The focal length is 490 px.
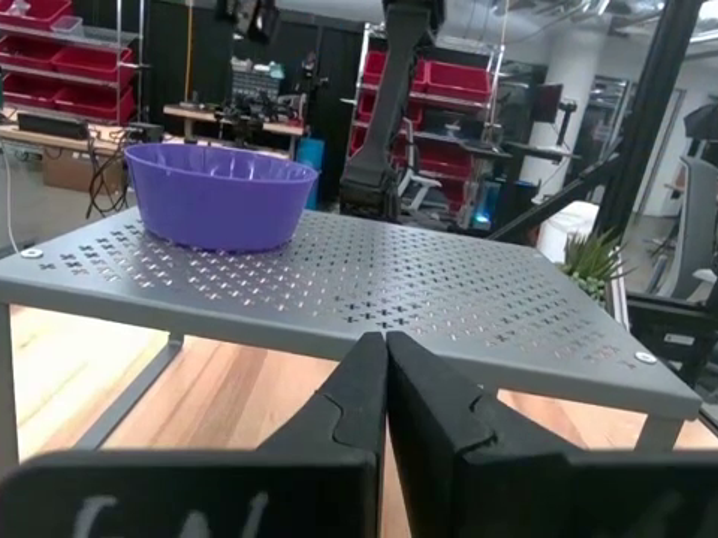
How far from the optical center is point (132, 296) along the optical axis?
0.210 m

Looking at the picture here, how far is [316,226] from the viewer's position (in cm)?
36.8

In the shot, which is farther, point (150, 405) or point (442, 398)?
point (150, 405)

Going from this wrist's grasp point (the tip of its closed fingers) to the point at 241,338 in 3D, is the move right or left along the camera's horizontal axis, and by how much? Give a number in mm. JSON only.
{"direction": "left", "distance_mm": 58}

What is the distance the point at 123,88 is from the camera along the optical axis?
4533 mm

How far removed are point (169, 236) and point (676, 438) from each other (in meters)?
0.273

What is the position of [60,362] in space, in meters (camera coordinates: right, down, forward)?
(-0.261, 0.082, 0.412)

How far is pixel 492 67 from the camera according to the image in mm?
4113

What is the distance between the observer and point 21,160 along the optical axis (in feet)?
12.597

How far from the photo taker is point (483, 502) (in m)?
0.053

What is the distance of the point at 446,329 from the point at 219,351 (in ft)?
0.992

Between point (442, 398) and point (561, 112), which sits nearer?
point (442, 398)

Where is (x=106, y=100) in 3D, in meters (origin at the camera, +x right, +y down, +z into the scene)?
(-2.418, -1.612, 4.550)

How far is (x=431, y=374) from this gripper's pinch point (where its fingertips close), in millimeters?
28

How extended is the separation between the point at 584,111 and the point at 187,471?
467.9 centimetres

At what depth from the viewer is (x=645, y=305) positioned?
77.8cm

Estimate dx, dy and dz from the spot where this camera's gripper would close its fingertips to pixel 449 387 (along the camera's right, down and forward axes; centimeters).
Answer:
(0.8, -0.1, -3.3)

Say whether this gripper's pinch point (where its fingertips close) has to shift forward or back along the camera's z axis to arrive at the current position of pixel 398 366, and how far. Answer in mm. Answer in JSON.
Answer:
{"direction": "back", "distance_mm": 22}

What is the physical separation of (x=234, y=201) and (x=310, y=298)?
0.069 m

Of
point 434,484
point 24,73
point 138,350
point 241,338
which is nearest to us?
point 434,484

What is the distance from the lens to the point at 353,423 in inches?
2.54

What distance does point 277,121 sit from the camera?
13.589 ft

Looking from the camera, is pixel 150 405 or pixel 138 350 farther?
pixel 138 350

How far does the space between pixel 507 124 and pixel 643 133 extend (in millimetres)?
3694

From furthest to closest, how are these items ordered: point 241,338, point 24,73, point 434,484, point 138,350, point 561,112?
point 24,73, point 561,112, point 138,350, point 241,338, point 434,484

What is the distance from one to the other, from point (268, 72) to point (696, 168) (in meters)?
3.681

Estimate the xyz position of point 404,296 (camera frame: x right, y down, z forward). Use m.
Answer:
(0.024, 0.015, 0.262)
